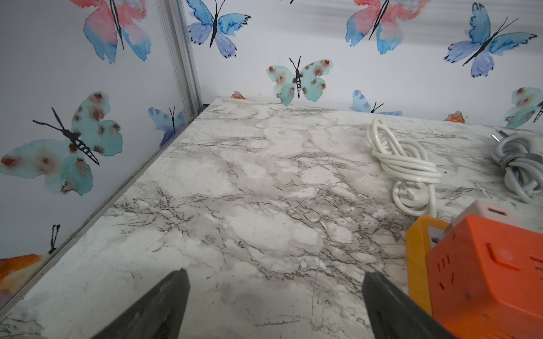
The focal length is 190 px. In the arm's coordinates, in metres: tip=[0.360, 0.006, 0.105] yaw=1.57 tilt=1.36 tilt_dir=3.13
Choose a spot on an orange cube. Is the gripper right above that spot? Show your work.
Orange cube: pixel (485, 262)
Going straight down, the gripper lands at: (270, 335)
Gap right in the picture ≈ 0.128 m
Gap up in the picture ≈ 0.015 m
Picture right, in the arm's axes = (cos(yaw), sin(yaw)) = (cos(1.57), sin(1.57)) = (0.001, 1.000)
Picture up, in the arm's axes = (-sin(yaw), cos(yaw)) = (-1.000, 0.001)
Move = gap right × picture right + gap up × picture up = 0.128 × (0.001, 1.000) + 0.015 × (-1.000, 0.001) = (-0.015, 0.128) m
New position = tip + move = (0.360, 0.006) + (-0.015, 0.128) = (0.345, 0.134) m
Length of the move = √((-0.015)² + 0.128²) = 0.129 m
Lined up (within 0.02 m)? 0.129 ≥ 0.02, so no
